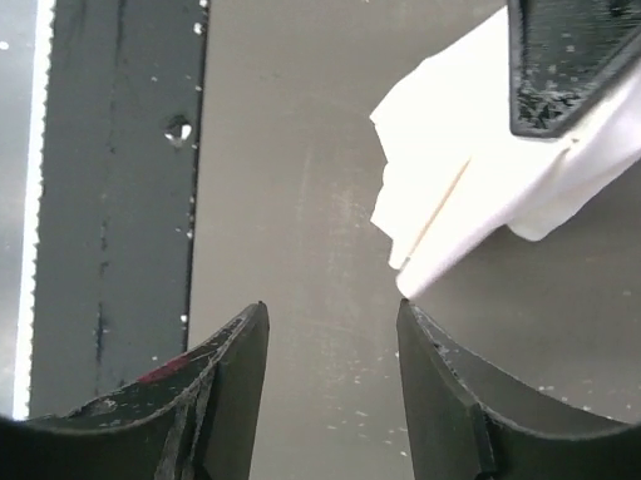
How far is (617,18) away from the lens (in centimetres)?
10.4

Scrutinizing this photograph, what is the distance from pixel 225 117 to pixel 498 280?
19.3 centimetres

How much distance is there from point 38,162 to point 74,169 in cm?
3.1

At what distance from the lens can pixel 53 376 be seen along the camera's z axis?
0.337 metres

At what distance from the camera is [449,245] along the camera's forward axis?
0.149 metres

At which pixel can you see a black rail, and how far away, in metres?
(118, 133), 0.332 metres

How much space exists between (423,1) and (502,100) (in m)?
0.169

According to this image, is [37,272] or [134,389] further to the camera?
[37,272]

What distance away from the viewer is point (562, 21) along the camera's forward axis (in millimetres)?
111

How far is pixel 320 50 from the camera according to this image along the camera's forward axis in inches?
11.73

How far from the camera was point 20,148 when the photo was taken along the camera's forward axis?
353 mm

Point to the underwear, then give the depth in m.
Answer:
(471,183), 0.143 m

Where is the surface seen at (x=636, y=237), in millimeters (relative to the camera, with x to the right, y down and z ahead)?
(163, -1, 244)

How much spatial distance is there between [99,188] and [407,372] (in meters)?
0.273

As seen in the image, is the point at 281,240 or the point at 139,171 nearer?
the point at 281,240

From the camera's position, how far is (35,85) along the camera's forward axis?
0.352 m

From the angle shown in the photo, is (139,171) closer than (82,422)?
No

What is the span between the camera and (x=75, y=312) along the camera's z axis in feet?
1.095

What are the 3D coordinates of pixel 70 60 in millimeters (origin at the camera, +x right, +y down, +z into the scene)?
(-171, -123, 345)
